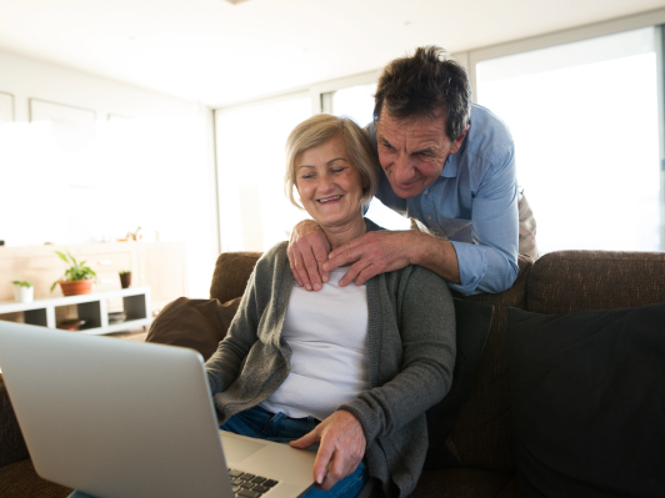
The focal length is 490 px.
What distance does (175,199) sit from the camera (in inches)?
251

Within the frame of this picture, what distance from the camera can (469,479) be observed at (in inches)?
47.6

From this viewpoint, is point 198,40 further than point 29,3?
Yes

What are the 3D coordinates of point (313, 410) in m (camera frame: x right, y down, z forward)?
(-0.05, 0.40, 1.23)

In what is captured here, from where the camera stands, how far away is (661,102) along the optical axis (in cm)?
410

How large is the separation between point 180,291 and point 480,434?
496 centimetres

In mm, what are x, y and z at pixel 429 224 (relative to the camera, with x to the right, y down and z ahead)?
(339, -88, 1718)

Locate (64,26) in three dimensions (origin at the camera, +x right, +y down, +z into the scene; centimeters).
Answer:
(-229, -190, 423)

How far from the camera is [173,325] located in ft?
5.42

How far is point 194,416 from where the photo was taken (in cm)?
64

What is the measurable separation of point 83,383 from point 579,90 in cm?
476

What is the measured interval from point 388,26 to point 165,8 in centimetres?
186

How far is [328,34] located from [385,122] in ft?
11.6

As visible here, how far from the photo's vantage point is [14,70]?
4.74 m

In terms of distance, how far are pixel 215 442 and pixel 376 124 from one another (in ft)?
3.58

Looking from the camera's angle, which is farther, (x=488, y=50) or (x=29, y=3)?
(x=488, y=50)

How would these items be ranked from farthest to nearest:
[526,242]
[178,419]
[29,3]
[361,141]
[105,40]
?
[105,40] → [29,3] → [526,242] → [361,141] → [178,419]

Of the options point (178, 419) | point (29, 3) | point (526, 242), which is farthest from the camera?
point (29, 3)

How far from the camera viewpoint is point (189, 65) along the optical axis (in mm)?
5207

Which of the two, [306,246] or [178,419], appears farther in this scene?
[306,246]

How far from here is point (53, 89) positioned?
505cm

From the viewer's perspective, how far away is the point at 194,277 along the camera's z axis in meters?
6.79

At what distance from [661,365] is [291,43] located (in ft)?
14.7
